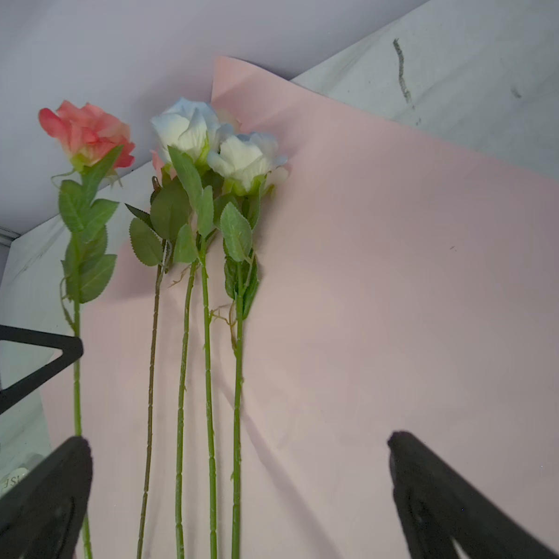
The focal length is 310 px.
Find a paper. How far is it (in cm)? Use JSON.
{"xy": [472, 303], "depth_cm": 20.2}
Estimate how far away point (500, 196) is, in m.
0.209
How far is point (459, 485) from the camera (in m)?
0.070
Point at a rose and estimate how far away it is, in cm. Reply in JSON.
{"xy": [87, 131], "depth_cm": 28.2}
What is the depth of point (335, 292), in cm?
25.6
